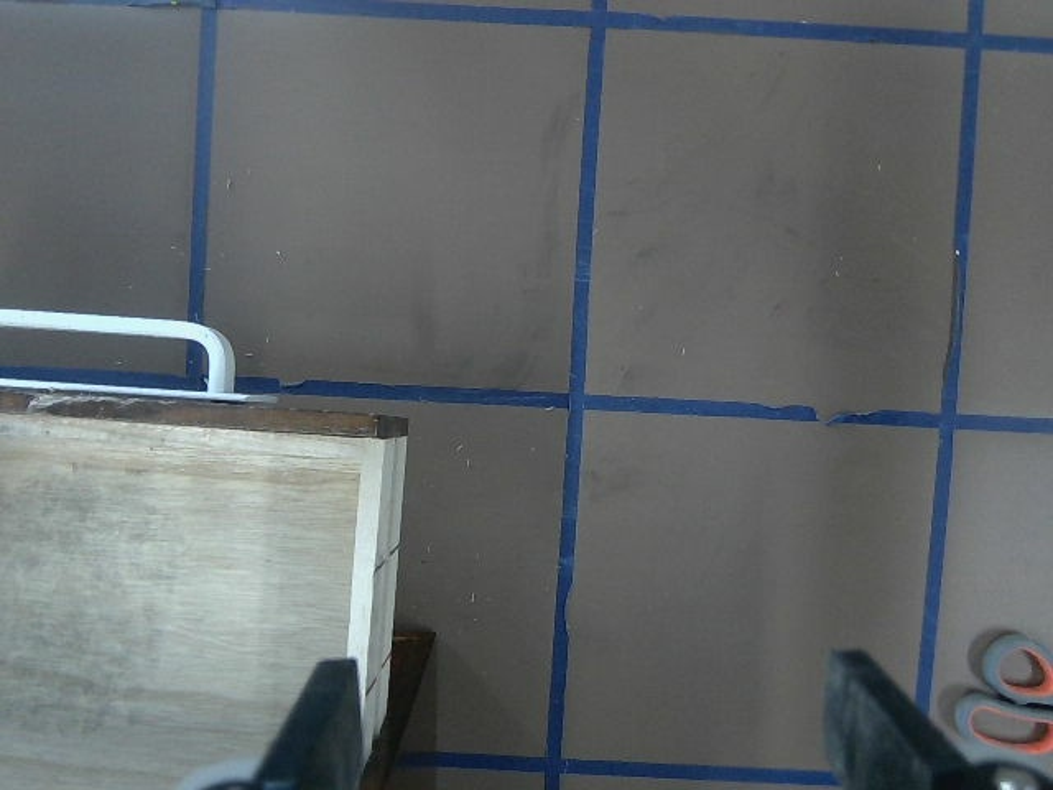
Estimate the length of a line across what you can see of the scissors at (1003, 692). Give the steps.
Actual span ~ 7.6 cm
Edges: (1003, 636), (1003, 748)
Span in the image = 748 - 636 = 112 px
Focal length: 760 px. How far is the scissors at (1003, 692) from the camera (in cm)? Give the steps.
Depth = focal length * actual span / span in the image = 760 * 7.6 / 112 = 51.6 cm
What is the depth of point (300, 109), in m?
0.477
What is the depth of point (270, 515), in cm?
36.7
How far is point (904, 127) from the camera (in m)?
0.479
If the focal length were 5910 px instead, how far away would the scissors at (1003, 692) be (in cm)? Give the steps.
Depth = focal length * actual span / span in the image = 5910 * 7.6 / 112 = 401.0 cm
